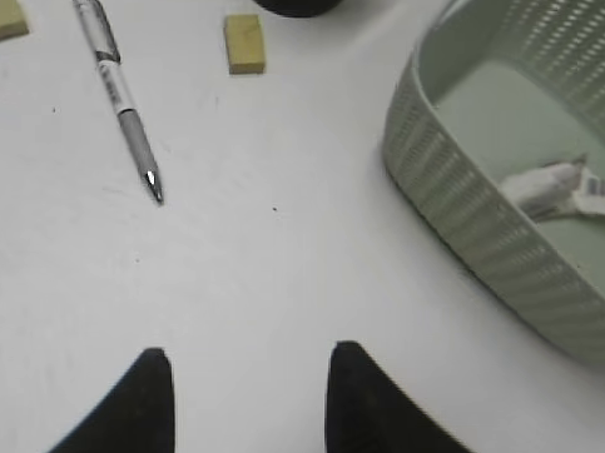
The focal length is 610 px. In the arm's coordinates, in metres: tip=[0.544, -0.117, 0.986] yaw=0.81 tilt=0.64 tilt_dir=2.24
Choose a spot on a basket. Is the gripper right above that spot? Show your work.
Basket: at (456, 212)
Going straight down, the gripper lands at: (204, 393)
Gap right in the image: about 0.125 m
Gap up in the image: about 0.090 m
Image right, in the arm's axes = (cos(yaw), sin(yaw)) = (cos(0.81), sin(0.81)) = (0.689, 0.724)
Image up, in the arm's axes = (-sin(yaw), cos(yaw)) = (-0.724, 0.689)
Move = gap right * image right + gap up * image up = 0.125 * (0.689, 0.724) + 0.090 * (-0.724, 0.689) = (0.021, 0.153) m
Target = tip + move = (0.544, -0.117) + (0.021, 0.153) = (0.565, 0.036) m
Length of the move = sqrt(0.021^2 + 0.153^2) = 0.154 m
Lined up (within 0.02 m)? 0.154 >= 0.02, so no
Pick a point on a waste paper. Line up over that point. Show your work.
Waste paper: at (556, 192)
Going straight down, the gripper lands at: (204, 393)
Gap right in the image: about 0.196 m
Gap up in the image: about 0.110 m
Image right, in the arm's axes = (cos(yaw), sin(yaw)) = (cos(0.81), sin(0.81)) = (0.689, 0.724)
Image up, in the arm's axes = (-sin(yaw), cos(yaw)) = (-0.724, 0.689)
Move = gap right * image right + gap up * image up = 0.196 * (0.689, 0.724) + 0.110 * (-0.724, 0.689) = (0.055, 0.218) m
Target = tip + move = (0.544, -0.117) + (0.055, 0.218) = (0.599, 0.101) m
Length of the move = sqrt(0.055^2 + 0.218^2) = 0.225 m
Lined up before moving (within 0.02 m)? 0.225 >= 0.02, so no
